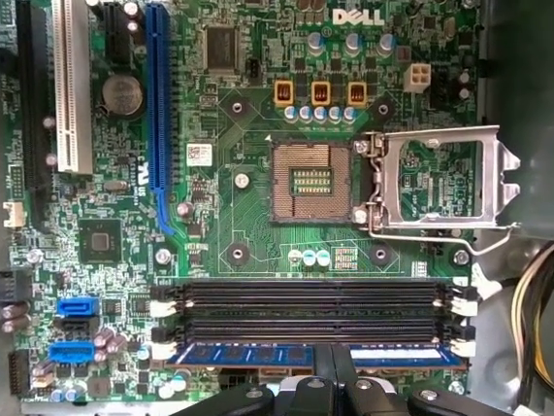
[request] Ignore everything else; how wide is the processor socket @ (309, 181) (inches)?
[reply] About 1.5 in, judging by the image.
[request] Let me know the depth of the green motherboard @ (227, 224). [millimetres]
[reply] 199 mm, roughly.
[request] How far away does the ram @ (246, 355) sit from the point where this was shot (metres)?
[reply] Roughly 0.182 m.
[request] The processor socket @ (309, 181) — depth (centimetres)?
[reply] It's 19.8 cm away.
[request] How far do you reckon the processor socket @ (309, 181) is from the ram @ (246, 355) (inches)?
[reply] My estimate is 3.6 in.
